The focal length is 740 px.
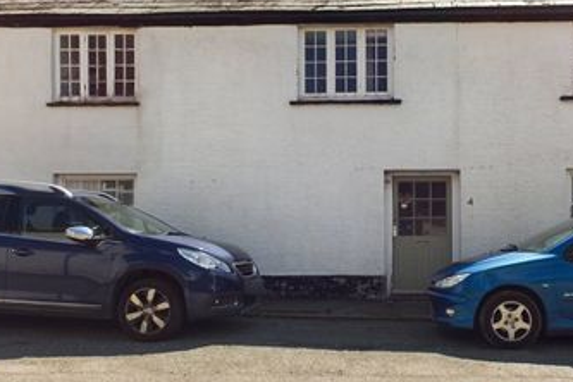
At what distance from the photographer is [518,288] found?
7.73 meters

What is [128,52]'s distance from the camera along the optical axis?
11830 mm

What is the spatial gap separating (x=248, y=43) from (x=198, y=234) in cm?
299

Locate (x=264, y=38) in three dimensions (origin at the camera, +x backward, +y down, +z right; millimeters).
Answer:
(-11265, -2334, -337)

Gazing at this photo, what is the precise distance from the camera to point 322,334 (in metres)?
8.75

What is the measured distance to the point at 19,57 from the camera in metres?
11.8

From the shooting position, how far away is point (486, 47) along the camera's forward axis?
10747 mm

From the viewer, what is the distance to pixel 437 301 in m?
8.20

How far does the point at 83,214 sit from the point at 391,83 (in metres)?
4.89

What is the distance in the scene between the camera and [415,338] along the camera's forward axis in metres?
8.54

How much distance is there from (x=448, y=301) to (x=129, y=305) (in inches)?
135

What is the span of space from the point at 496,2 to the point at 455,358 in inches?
227

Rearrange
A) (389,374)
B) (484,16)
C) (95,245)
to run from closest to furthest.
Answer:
(389,374) → (95,245) → (484,16)

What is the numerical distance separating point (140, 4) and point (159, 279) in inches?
213

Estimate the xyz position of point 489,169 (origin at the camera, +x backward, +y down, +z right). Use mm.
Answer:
(-10806, -314, 3030)

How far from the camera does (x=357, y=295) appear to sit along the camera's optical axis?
36.4 ft

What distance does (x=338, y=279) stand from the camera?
11143mm

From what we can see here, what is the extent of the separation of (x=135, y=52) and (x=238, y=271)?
4.57 meters

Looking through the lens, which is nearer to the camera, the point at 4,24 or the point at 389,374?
the point at 389,374

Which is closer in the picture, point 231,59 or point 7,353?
point 7,353

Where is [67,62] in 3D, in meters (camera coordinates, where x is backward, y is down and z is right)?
(-11.97, -2.04, -3.42)

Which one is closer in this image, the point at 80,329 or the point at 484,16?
the point at 80,329

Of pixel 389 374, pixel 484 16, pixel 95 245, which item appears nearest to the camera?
pixel 389 374
